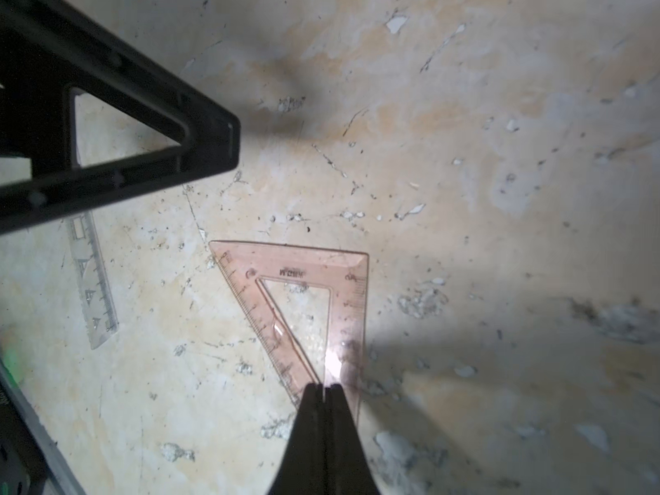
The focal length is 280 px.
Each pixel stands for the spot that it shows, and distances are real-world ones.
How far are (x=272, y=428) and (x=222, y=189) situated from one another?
0.110 meters

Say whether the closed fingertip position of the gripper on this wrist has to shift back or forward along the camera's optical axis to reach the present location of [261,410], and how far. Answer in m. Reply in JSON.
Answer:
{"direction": "forward", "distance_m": 0.032}

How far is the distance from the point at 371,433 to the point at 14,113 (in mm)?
171

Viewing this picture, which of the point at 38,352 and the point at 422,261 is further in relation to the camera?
the point at 38,352

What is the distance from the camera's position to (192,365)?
0.482 feet

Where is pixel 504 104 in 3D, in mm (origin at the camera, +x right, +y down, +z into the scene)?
(58, -45, 93)

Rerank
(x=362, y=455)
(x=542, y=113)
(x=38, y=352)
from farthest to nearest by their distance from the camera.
(x=38, y=352) → (x=542, y=113) → (x=362, y=455)

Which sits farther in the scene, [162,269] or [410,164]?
[162,269]

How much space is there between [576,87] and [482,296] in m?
0.066

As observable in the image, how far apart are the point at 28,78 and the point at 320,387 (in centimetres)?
14.3

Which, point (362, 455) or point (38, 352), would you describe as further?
point (38, 352)

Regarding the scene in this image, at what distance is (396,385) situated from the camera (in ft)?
0.342

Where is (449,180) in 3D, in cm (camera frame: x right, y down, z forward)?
(4.2, -2.2, 9.9)

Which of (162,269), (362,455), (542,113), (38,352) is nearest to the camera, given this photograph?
(362,455)

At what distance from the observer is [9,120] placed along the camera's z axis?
0.094m

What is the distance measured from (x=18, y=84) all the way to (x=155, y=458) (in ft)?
0.582

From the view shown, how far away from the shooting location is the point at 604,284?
0.083 metres

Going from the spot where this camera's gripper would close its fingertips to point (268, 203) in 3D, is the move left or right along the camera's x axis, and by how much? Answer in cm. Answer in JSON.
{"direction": "left", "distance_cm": 2.7}

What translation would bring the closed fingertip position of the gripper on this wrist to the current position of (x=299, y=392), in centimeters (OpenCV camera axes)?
(-1.1, 1.0, 2.4)

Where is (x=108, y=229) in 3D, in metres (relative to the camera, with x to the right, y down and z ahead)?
(-0.152, -0.011, 0.184)

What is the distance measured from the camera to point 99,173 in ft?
0.226

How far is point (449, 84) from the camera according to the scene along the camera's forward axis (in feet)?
0.329

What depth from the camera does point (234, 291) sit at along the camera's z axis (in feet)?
0.443

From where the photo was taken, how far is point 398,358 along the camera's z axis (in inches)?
4.11

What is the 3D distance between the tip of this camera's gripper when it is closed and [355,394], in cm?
1.9

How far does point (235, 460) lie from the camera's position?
133mm

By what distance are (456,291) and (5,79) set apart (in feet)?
0.548
